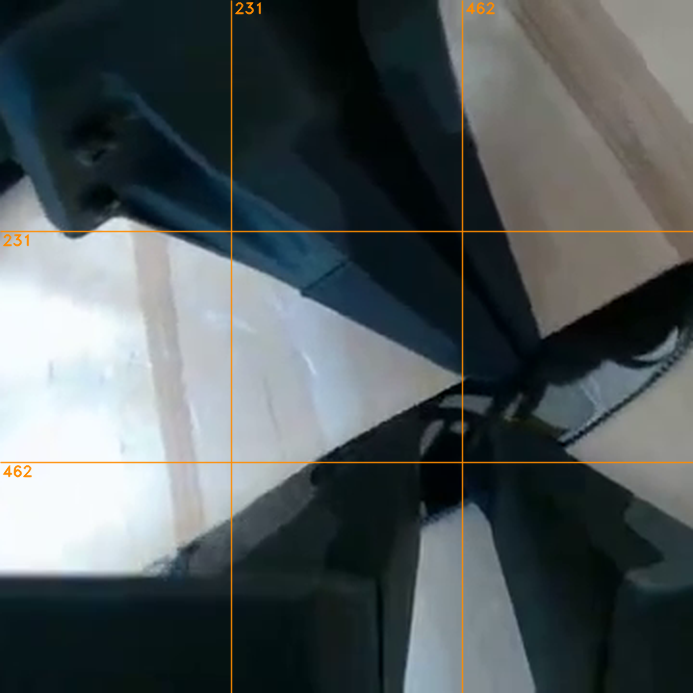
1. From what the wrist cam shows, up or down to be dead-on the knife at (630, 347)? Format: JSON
{"estimate": "up"}
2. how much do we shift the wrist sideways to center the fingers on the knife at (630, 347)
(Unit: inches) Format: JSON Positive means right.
{"right_in": 0.9}
